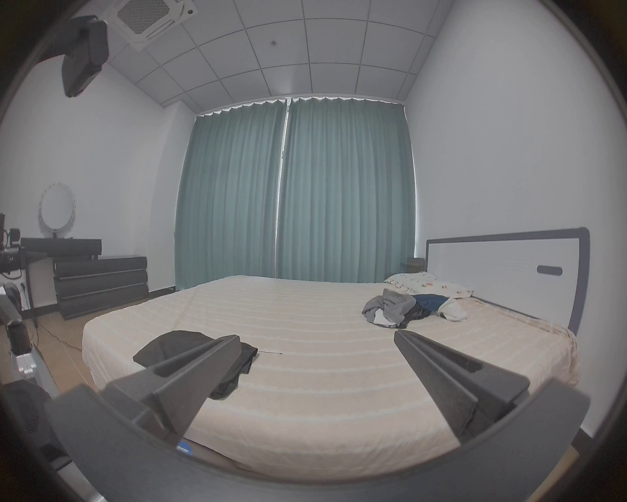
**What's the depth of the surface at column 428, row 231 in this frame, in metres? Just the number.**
1.599

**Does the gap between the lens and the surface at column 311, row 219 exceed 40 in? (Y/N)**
Y

